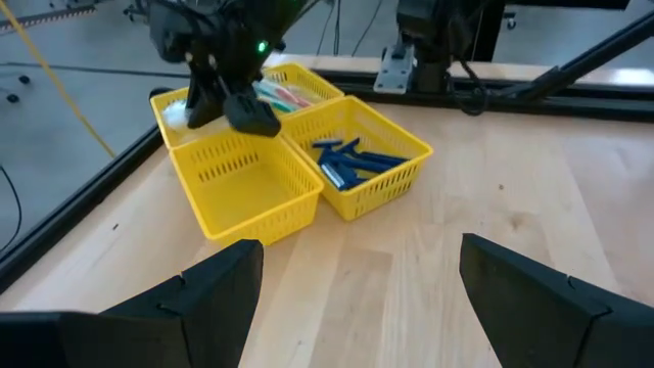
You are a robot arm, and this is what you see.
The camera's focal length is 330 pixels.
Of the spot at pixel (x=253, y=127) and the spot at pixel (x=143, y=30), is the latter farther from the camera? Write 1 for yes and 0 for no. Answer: 1
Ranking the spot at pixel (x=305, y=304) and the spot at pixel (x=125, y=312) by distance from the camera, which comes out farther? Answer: the spot at pixel (x=305, y=304)
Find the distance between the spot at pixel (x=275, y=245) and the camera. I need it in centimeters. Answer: approximately 32.6 centimetres
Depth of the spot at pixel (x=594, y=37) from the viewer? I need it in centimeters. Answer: approximately 256.7 centimetres
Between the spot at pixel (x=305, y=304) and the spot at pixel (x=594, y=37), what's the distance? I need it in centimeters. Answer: approximately 335.4 centimetres
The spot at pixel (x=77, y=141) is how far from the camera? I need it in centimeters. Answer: approximately 210.9 centimetres
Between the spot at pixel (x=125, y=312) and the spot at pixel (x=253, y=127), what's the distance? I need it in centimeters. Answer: approximately 26.8 centimetres
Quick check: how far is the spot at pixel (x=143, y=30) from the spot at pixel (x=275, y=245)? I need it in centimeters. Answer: approximately 435.3 centimetres
